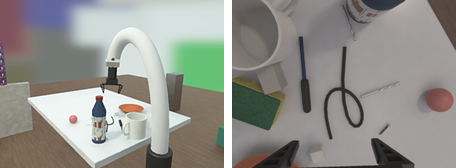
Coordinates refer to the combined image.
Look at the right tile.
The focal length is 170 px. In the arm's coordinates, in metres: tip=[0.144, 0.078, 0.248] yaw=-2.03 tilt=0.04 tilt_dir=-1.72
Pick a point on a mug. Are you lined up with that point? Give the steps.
Mug: pixel (261, 33)
Where the gripper would land: (334, 93)
Gap right in the picture ≈ -0.114 m
Gap up in the picture ≈ 0.107 m
Picture right, in the arm's axes = (cos(yaw), sin(yaw)) = (cos(-2.03), sin(-2.03)) = (-0.443, -0.896)
Picture up, in the arm's axes = (-sin(yaw), cos(yaw)) = (0.896, -0.443)
Move = gap right × picture right + gap up × picture up = -0.114 × (-0.443, -0.896) + 0.107 × (0.896, -0.443) = (0.146, 0.055) m
Goal = tip + move = (0.144, 0.078) + (0.146, 0.055) = (0.290, 0.133) m
Length of the move = √(0.146² + 0.055²) = 0.156 m
Lined up (within 0.02 m)? 0.156 ≥ 0.02, so no
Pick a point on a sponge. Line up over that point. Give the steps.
Sponge: pixel (255, 103)
Where the gripper would land: (334, 93)
Gap right in the picture ≈ -0.124 m
Gap up in the picture ≈ -0.001 m
Picture right, in the arm's axes = (cos(yaw), sin(yaw)) = (cos(-2.03), sin(-2.03)) = (-0.443, -0.896)
Picture up, in the arm's axes = (-sin(yaw), cos(yaw)) = (0.896, -0.443)
Move = gap right × picture right + gap up × picture up = -0.124 × (-0.443, -0.896) + (-0.001) × (0.896, -0.443) = (0.054, 0.112) m
Goal = tip + move = (0.144, 0.078) + (0.054, 0.112) = (0.198, 0.190) m
Length of the move = √(0.054² + 0.112²) = 0.124 m
Lined up already (within 0.02 m)? 0.124 ≥ 0.02, so no
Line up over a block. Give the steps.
Block: pixel (271, 78)
Where the gripper would land: (334, 93)
Gap right in the picture ≈ -0.095 m
Gap up in the picture ≈ 0.039 m
Picture right, in the arm's axes = (cos(yaw), sin(yaw)) = (cos(-2.03), sin(-2.03)) = (-0.443, -0.896)
Picture up, in the arm's axes = (-sin(yaw), cos(yaw)) = (0.896, -0.443)
Move = gap right × picture right + gap up × picture up = -0.095 × (-0.443, -0.896) + 0.039 × (0.896, -0.443) = (0.077, 0.068) m
Goal = tip + move = (0.144, 0.078) + (0.077, 0.068) = (0.221, 0.146) m
Length of the move = √(0.077² + 0.068²) = 0.103 m
Lined up already (within 0.02 m)? 0.103 ≥ 0.02, so no
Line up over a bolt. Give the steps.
Bolt: pixel (385, 128)
Where the gripper would land: (334, 93)
Gap right in the picture ≈ 0.094 m
Gap up in the picture ≈ -0.073 m
Picture right, in the arm's axes = (cos(yaw), sin(yaw)) = (cos(-2.03), sin(-2.03)) = (-0.443, -0.896)
Picture up, in the arm's axes = (-sin(yaw), cos(yaw)) = (0.896, -0.443)
Move = gap right × picture right + gap up × picture up = 0.094 × (-0.443, -0.896) + (-0.073) × (0.896, -0.443) = (-0.107, -0.052) m
Goal = tip + move = (0.144, 0.078) + (-0.107, -0.052) = (0.037, 0.026) m
Length of the move = √((-0.107)² + (-0.052)²) = 0.119 m
Lined up already (within 0.02 m)? 0.119 ≥ 0.02, so no
